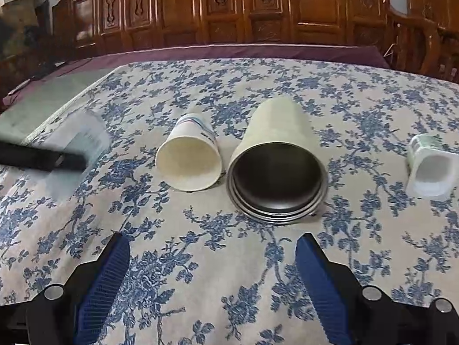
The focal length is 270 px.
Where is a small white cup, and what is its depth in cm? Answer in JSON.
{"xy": [435, 170], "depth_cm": 22.7}
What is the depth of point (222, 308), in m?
0.198
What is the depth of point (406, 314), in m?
0.057
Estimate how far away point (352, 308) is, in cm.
6.5
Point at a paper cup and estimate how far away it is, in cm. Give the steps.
Pixel: (188, 160)
Edges: (155, 161), (217, 146)
Size in pixels = √((217 − 155)² + (161 − 146)²) = 64 px
Actual size ≈ 6.9 cm
Depth = focal length × actual size ÷ size in pixels = 270 × 6.9 ÷ 64 = 29.1 cm
